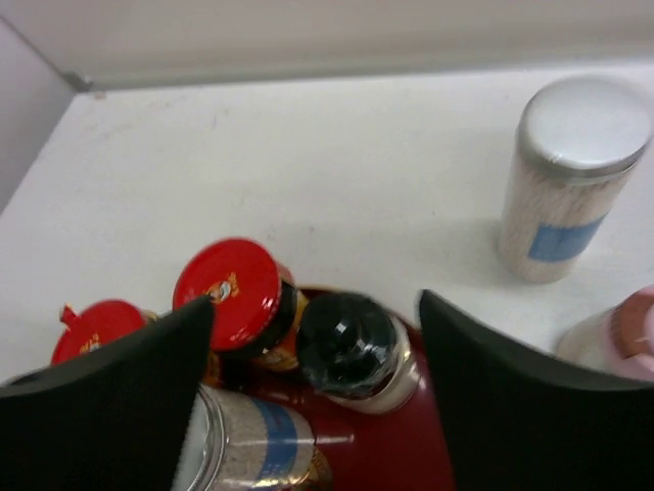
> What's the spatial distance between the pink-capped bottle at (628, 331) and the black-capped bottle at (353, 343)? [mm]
131 mm
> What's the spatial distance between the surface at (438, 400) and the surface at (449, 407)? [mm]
9 mm
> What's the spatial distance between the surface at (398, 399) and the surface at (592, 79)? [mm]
217 mm
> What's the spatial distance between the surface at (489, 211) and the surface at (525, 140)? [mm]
156 mm
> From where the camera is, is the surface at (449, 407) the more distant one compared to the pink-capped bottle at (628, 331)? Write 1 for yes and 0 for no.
0
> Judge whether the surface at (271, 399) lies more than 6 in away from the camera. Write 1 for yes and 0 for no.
1
